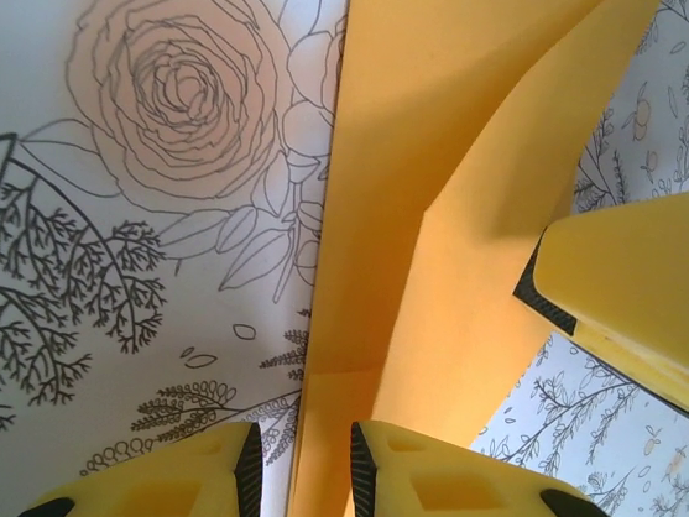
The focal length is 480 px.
<question>left/right distance from the fingertips to the orange-yellow paper sheet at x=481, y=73</question>
<answer>My estimate is 4.2 cm right.</answer>
<question>Along the line the hand is pointing, how far ahead of the fingertips does the orange-yellow paper sheet lie?</question>
<answer>The orange-yellow paper sheet is 5.4 cm ahead.</answer>
